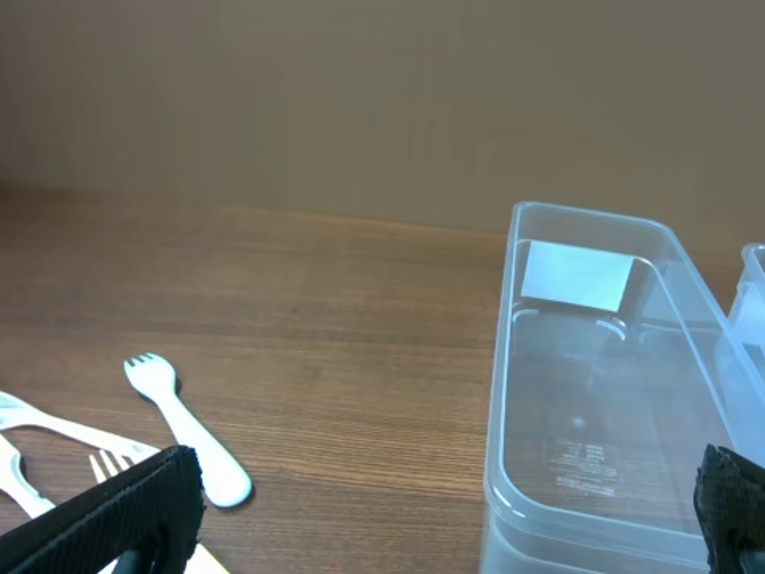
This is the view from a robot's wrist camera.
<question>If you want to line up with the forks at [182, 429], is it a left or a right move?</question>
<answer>left</answer>
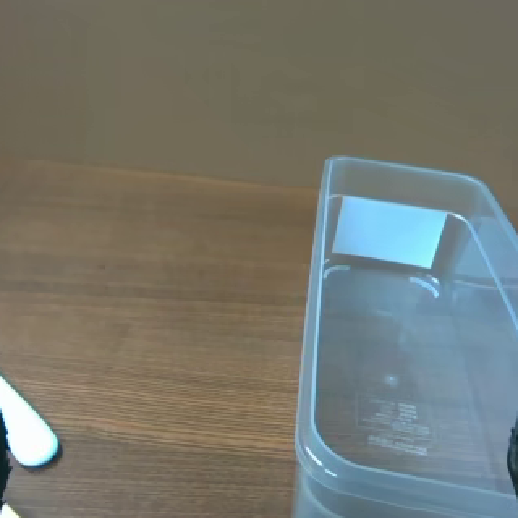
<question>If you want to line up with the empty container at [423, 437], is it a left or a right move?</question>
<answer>right</answer>
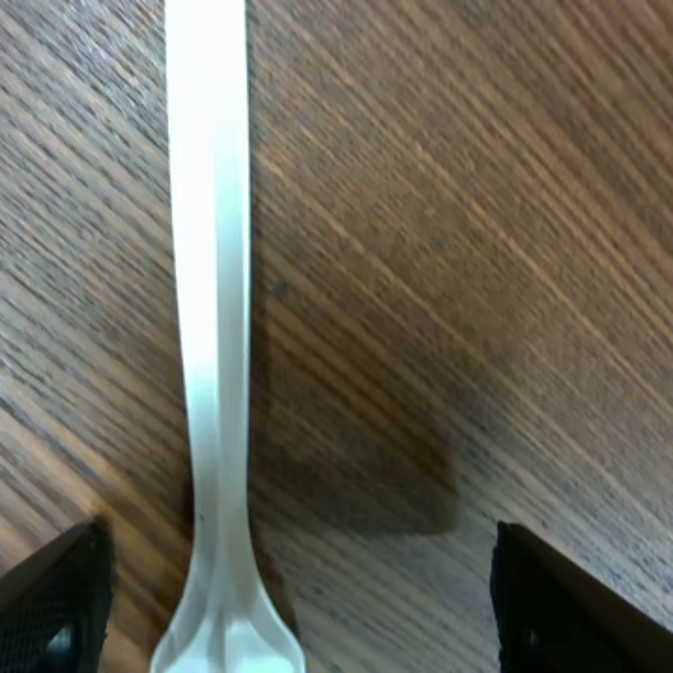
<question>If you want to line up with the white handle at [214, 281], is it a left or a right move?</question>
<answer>left</answer>
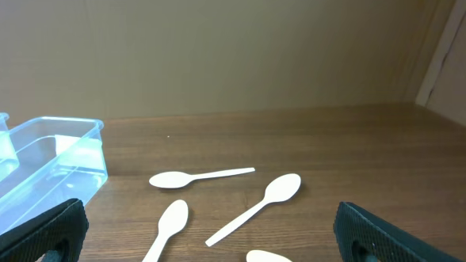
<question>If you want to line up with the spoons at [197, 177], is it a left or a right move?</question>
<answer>left</answer>
